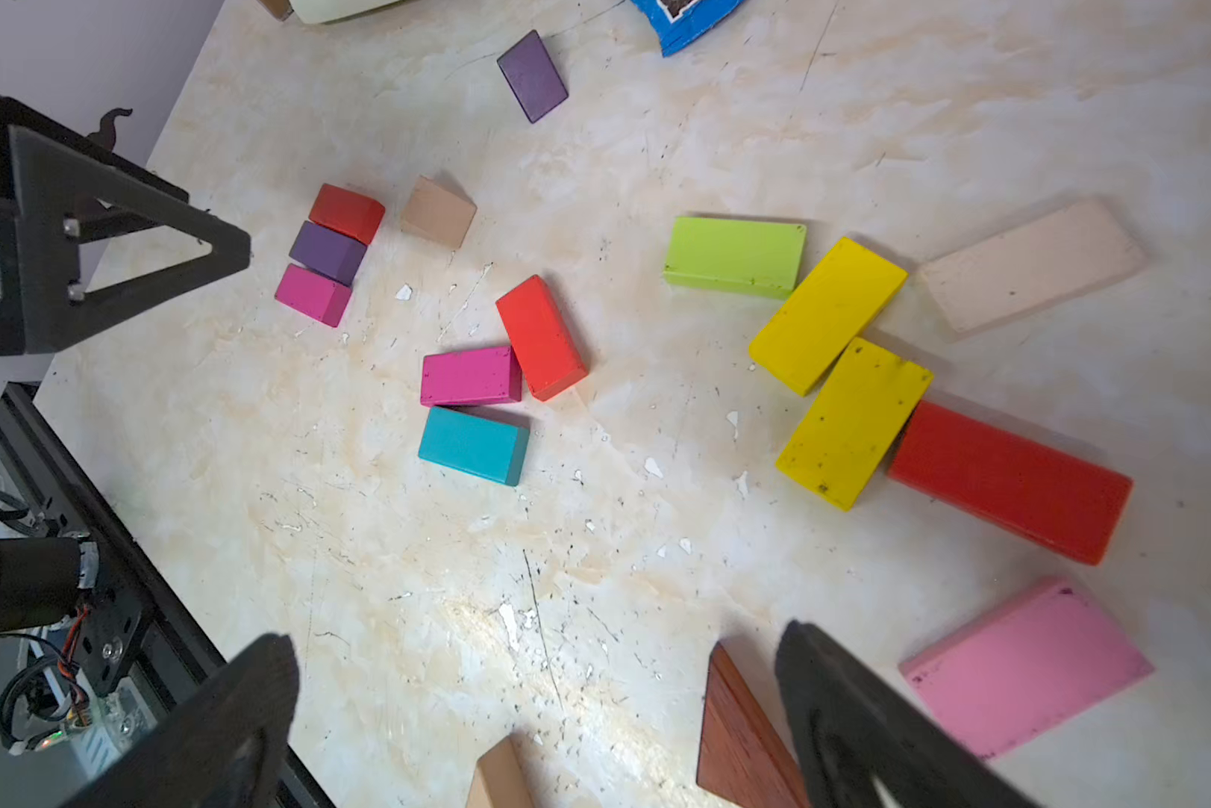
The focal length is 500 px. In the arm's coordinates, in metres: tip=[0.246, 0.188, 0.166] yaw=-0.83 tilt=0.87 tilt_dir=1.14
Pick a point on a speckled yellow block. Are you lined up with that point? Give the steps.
Speckled yellow block: pixel (868, 398)
Where the gripper would land if lowered straight down: (681, 595)
Gap right in the picture ~ 0.082 m
Gap up in the picture ~ 0.072 m
Picture right, in the arm's axes = (cos(yaw), sin(yaw)) = (cos(-0.83), sin(-0.83)) = (0.675, -0.738)
Picture up, in the arm's axes = (-sin(yaw), cos(yaw)) = (0.738, 0.675)
Move = gap right * picture right + gap up * picture up = 0.082 * (0.675, -0.738) + 0.072 * (0.738, 0.675) = (0.108, -0.012) m
Target = tip + move = (0.246, 0.188) + (0.108, -0.012) = (0.354, 0.176) m
Length of the move = sqrt(0.108**2 + (-0.012)**2) = 0.109 m
Lined up (within 0.02 m)? 0.109 >= 0.02, so no
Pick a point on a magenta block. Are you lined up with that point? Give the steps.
Magenta block: pixel (470, 376)
Where the gripper would land if lowered straight down: (681, 595)
Gap right in the picture ~ -0.107 m
Gap up in the picture ~ 0.106 m
Picture right, in the arm's axes = (cos(yaw), sin(yaw)) = (cos(-0.83), sin(-0.83)) = (0.675, -0.738)
Picture up, in the arm's axes = (-sin(yaw), cos(yaw)) = (0.738, 0.675)
Move = gap right * picture right + gap up * picture up = -0.107 * (0.675, -0.738) + 0.106 * (0.738, 0.675) = (0.006, 0.151) m
Target = tip + move = (0.246, 0.188) + (0.006, 0.151) = (0.252, 0.339) m
Length of the move = sqrt(0.006**2 + 0.151**2) = 0.151 m
Lined up (within 0.02 m)? 0.151 >= 0.02, so no
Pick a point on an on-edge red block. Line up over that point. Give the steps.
On-edge red block: pixel (1022, 485)
Where the gripper would land if lowered straight down: (681, 595)
Gap right in the picture ~ 0.122 m
Gap up in the picture ~ 0.039 m
Picture right, in the arm's axes = (cos(yaw), sin(yaw)) = (cos(-0.83), sin(-0.83)) = (0.675, -0.738)
Picture up, in the arm's axes = (-sin(yaw), cos(yaw)) = (0.738, 0.675)
Move = gap right * picture right + gap up * picture up = 0.122 * (0.675, -0.738) + 0.039 * (0.738, 0.675) = (0.111, -0.064) m
Target = tip + move = (0.246, 0.188) + (0.111, -0.064) = (0.357, 0.124) m
Length of the move = sqrt(0.111**2 + (-0.064)**2) = 0.128 m
Lined up before the move (within 0.02 m)? 0.128 >= 0.02, so no
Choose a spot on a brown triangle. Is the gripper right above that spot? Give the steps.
Brown triangle: pixel (748, 771)
Where the gripper would land if lowered straight down: (681, 595)
Gap right in the picture ~ 0.024 m
Gap up in the picture ~ -0.051 m
Picture right, in the arm's axes = (cos(yaw), sin(yaw)) = (cos(-0.83), sin(-0.83)) = (0.675, -0.738)
Picture up, in the arm's axes = (-sin(yaw), cos(yaw)) = (0.738, 0.675)
Move = gap right * picture right + gap up * picture up = 0.024 * (0.675, -0.738) + (-0.051) * (0.738, 0.675) = (-0.021, -0.052) m
Target = tip + move = (0.246, 0.188) + (-0.021, -0.052) = (0.225, 0.136) m
Length of the move = sqrt((-0.021)**2 + (-0.052)**2) = 0.056 m
Lined up (within 0.02 m)? 0.056 >= 0.02, so no
